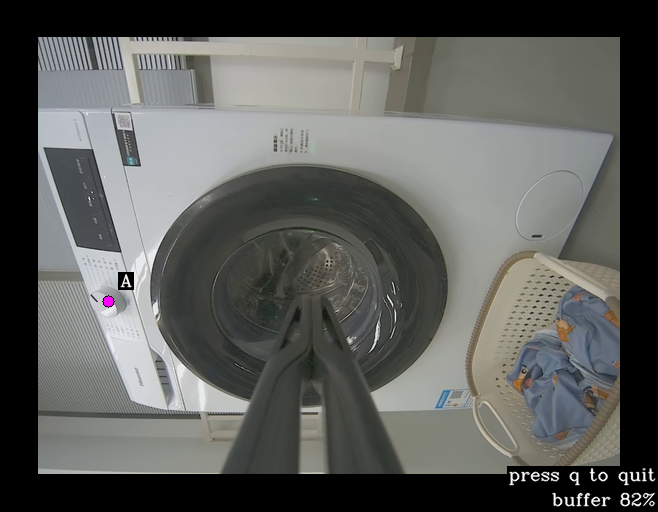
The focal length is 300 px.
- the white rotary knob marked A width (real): 5 centimetres.
